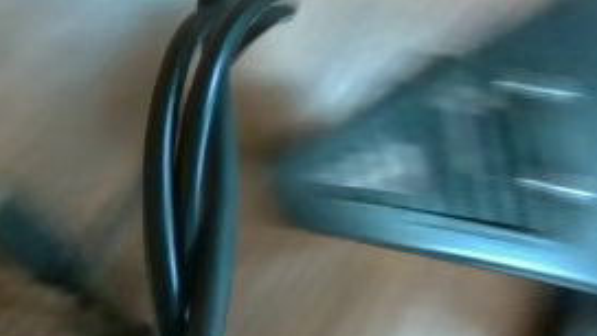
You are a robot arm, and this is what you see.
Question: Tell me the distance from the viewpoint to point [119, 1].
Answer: The camera is 0.229 meters from point [119, 1].

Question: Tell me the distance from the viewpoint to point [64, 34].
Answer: The camera is 0.214 meters from point [64, 34].

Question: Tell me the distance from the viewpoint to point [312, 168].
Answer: The camera is 0.169 meters from point [312, 168].

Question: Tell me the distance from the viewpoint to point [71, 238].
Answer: The camera is 0.211 meters from point [71, 238].

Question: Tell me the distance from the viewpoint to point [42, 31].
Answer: The camera is 0.209 meters from point [42, 31].

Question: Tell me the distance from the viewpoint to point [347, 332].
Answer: The camera is 0.290 meters from point [347, 332].

